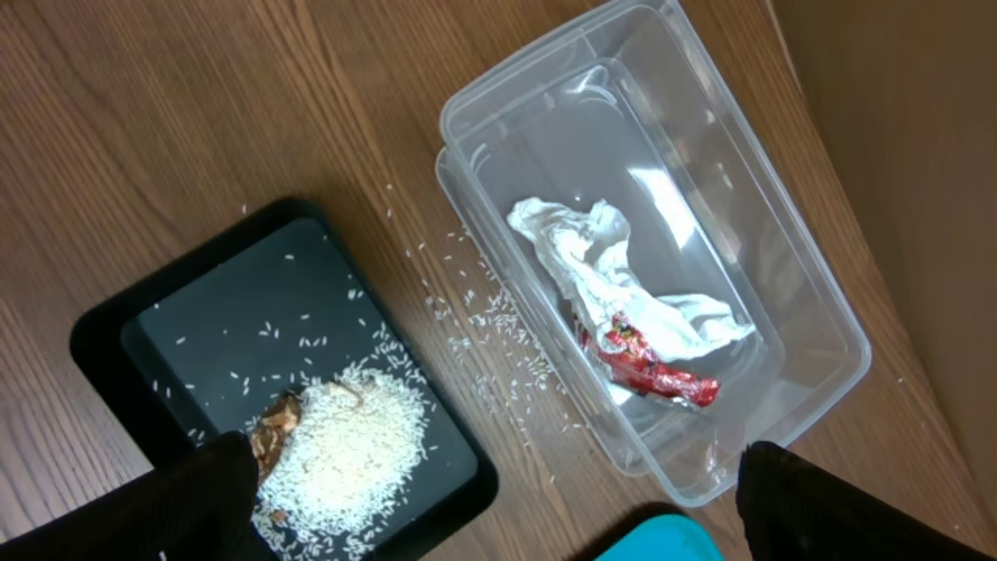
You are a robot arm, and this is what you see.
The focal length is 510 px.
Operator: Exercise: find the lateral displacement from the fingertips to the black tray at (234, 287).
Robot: left: 20.0 centimetres
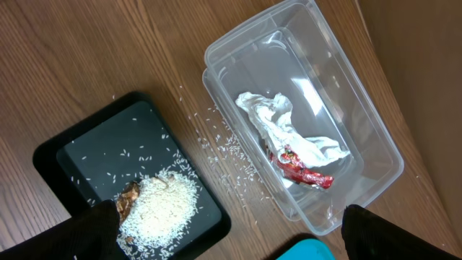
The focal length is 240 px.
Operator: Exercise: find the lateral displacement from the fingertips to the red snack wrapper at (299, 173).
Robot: right: 11.5 centimetres
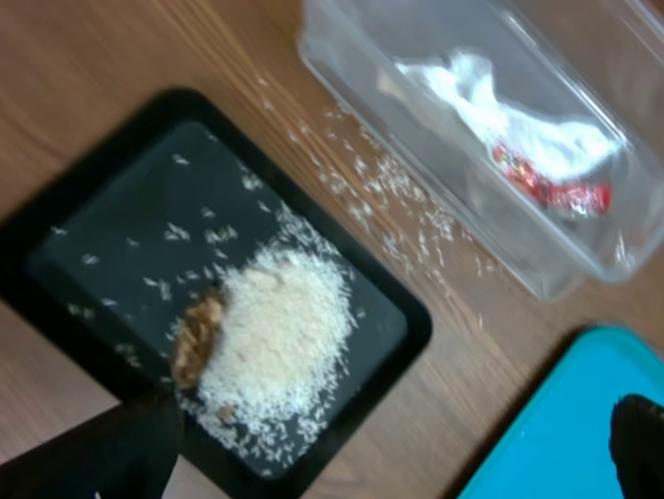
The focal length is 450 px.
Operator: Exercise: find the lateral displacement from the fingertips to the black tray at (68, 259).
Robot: left: 24.2 centimetres
